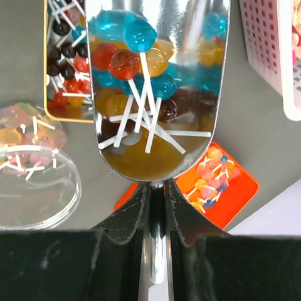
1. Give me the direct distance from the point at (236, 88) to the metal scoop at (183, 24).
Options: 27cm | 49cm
27cm
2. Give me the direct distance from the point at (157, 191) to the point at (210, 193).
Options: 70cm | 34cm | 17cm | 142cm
34cm
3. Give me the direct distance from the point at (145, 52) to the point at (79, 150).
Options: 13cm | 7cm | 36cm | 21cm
21cm
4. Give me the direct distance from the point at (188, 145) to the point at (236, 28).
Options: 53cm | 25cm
25cm
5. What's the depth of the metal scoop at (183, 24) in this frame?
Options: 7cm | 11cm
11cm
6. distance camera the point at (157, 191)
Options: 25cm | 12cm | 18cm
12cm
